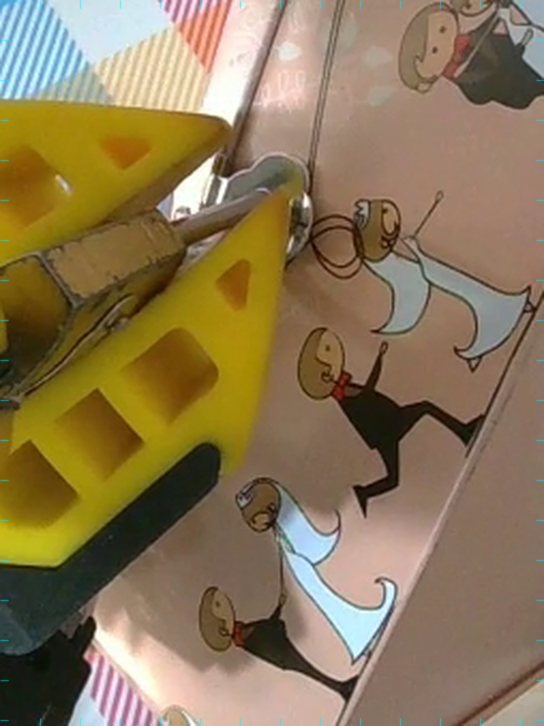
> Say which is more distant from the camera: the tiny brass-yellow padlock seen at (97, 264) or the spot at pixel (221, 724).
It would be the spot at pixel (221, 724).
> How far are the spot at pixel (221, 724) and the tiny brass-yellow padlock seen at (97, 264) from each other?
I'd say 10.2 centimeters.
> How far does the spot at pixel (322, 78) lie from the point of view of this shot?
Depth: 14.1 centimeters.
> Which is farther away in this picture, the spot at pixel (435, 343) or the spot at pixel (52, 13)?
The spot at pixel (52, 13).
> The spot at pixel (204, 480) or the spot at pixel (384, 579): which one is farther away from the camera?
The spot at pixel (384, 579) is the farther one.
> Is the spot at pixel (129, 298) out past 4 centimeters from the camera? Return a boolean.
True
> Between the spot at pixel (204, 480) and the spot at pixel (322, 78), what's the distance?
They're about 7.2 centimeters apart.
